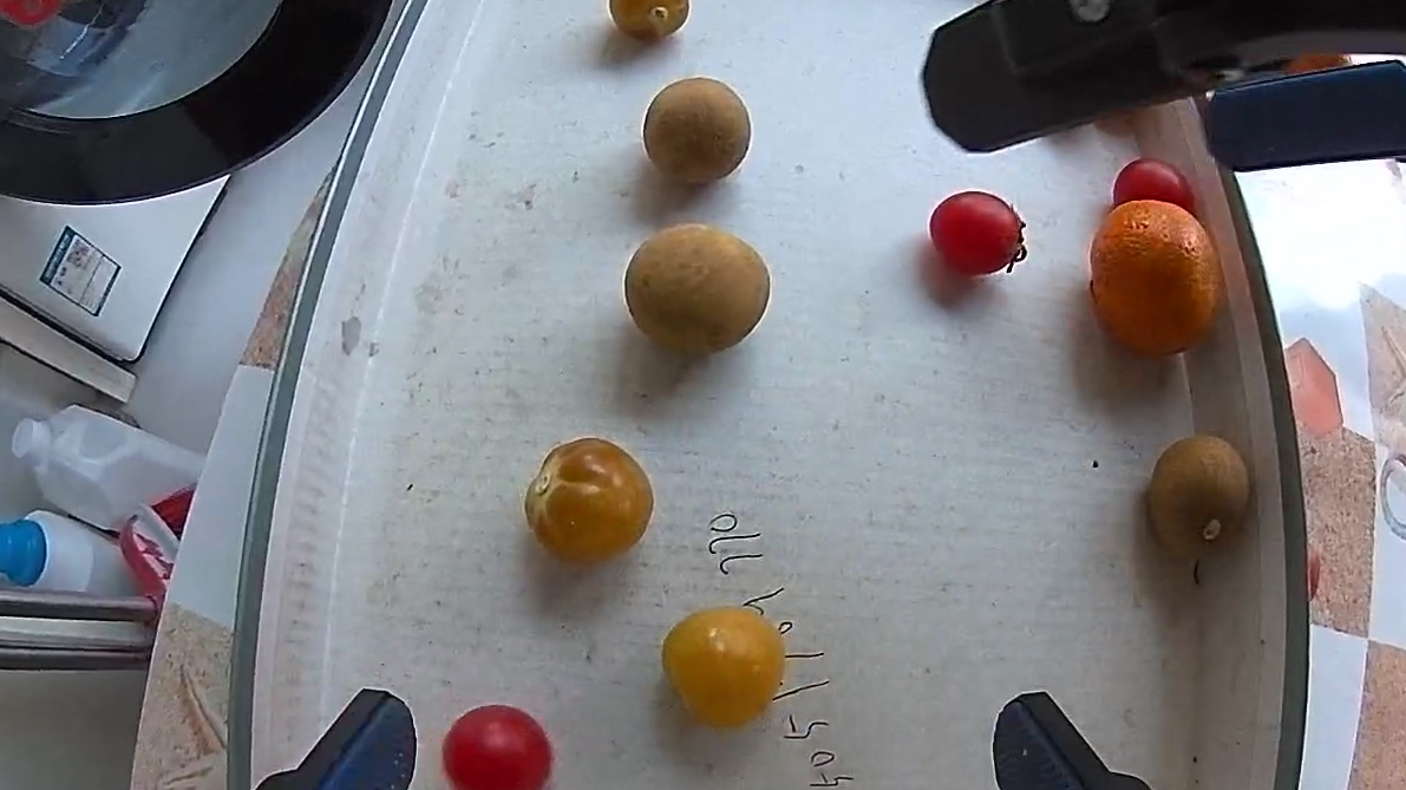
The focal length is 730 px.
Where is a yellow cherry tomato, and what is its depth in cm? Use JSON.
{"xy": [719, 655], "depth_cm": 12.1}
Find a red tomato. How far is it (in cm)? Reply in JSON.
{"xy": [496, 752], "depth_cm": 12.1}
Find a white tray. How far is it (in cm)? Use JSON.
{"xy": [922, 469], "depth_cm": 14.7}
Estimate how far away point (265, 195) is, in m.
0.765
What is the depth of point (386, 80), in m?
0.134
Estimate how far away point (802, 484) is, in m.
0.145
